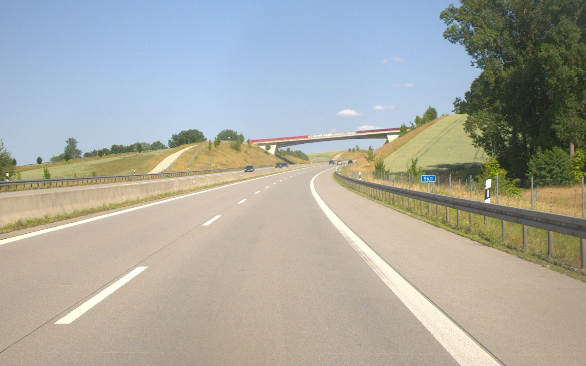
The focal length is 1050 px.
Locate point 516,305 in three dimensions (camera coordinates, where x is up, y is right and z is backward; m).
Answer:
(-1.42, 2.56, -11.87)

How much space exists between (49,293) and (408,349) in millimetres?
5403

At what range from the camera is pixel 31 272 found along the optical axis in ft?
50.2

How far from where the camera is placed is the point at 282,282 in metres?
14.1

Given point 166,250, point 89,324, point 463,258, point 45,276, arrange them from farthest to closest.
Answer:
point 166,250
point 463,258
point 45,276
point 89,324

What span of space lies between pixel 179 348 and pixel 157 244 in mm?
12194

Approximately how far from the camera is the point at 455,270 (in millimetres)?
15868

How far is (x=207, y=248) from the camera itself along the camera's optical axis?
20.0 metres

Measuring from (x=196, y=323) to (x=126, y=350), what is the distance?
1582 mm

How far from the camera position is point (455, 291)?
1318cm

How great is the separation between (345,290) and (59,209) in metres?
19.0

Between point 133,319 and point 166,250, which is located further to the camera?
point 166,250

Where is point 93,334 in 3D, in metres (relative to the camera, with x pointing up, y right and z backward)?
(-1.42, -1.82, -9.63)

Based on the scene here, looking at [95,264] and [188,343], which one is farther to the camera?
[95,264]

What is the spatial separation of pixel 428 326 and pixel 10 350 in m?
3.92

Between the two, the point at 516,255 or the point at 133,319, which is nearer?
the point at 133,319

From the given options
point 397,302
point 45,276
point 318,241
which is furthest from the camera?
point 318,241

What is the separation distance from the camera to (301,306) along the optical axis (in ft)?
38.5

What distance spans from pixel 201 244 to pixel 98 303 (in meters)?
9.25

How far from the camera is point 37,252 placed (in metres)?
18.9

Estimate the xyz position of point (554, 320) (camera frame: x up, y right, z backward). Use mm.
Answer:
(-1415, 2649, -10531)

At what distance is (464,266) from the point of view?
1661cm

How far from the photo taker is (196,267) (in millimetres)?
16206
